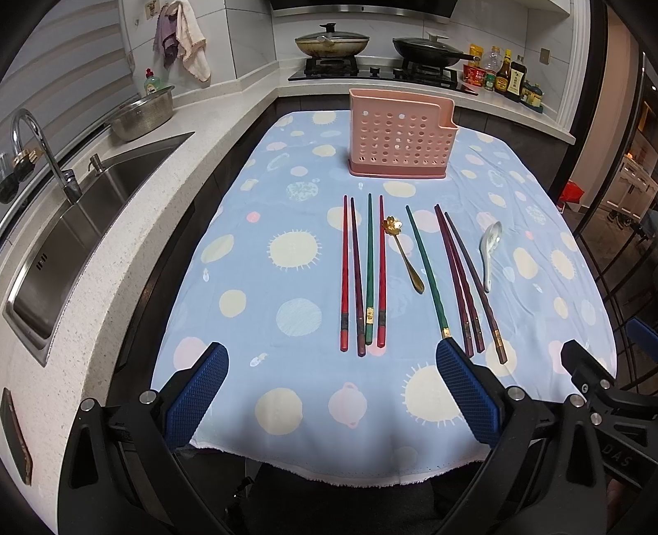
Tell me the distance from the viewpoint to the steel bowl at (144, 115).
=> 528mm
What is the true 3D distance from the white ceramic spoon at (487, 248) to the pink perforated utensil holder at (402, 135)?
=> 219mm
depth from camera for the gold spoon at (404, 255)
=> 312mm
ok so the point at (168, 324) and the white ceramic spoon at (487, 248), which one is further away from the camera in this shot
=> The white ceramic spoon at (487, 248)
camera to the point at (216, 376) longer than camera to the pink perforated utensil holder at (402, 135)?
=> No
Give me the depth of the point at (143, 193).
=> 334mm
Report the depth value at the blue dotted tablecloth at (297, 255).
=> 317mm
